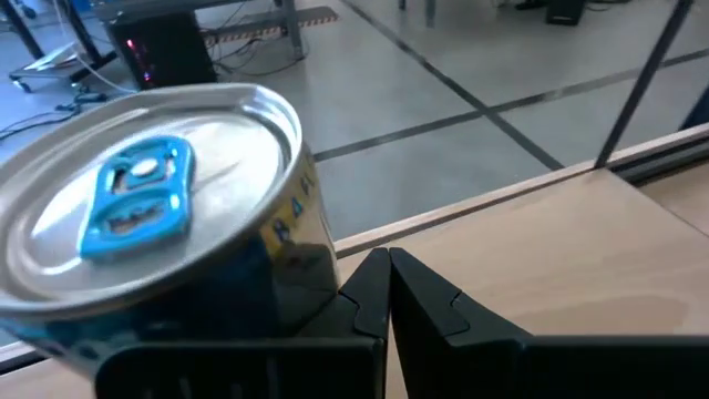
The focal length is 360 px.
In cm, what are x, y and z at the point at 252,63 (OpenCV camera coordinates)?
(-81.1, -107.4, 276.7)

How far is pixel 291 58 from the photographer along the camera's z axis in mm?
2793

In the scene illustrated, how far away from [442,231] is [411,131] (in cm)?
178.9

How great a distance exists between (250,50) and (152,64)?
2.862 feet

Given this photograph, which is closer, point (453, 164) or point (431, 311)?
point (431, 311)

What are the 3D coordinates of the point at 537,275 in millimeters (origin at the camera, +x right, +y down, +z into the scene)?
(97, 39, 191)

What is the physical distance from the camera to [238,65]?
2.741 meters

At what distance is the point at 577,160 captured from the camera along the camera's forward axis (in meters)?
1.663

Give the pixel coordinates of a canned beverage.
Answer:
[144,211]

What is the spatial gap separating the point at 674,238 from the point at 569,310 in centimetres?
8.5

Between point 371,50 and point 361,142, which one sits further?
point 371,50

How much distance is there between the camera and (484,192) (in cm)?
155.4

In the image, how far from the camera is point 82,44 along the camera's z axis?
101.95 inches

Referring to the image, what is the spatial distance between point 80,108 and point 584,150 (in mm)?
3087

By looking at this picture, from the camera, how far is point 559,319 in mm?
172

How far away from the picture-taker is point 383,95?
2.256m

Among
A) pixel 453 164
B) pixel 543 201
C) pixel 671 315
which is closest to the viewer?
pixel 671 315

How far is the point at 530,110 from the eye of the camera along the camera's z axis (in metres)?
2.010
